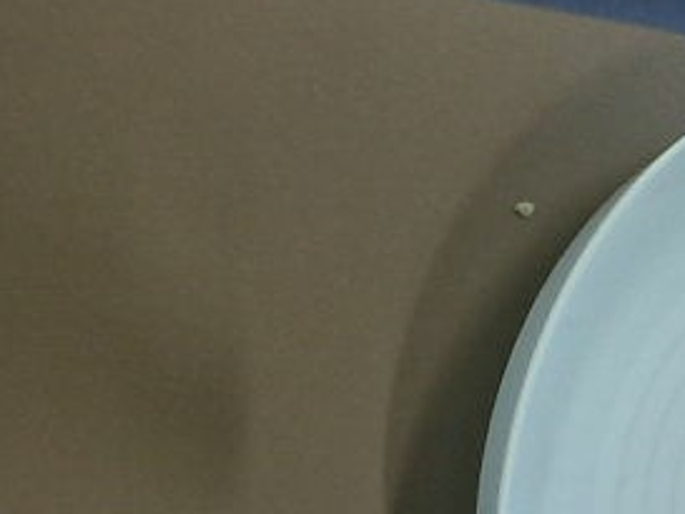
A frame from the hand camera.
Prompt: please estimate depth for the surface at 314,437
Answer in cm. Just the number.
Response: 21.2

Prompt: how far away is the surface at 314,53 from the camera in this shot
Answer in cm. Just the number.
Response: 21.0

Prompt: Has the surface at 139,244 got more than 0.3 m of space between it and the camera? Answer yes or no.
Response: no

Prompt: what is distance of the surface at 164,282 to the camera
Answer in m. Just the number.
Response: 0.199

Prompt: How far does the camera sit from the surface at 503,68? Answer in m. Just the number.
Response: 0.228

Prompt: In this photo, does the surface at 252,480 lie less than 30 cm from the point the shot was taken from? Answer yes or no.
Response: yes

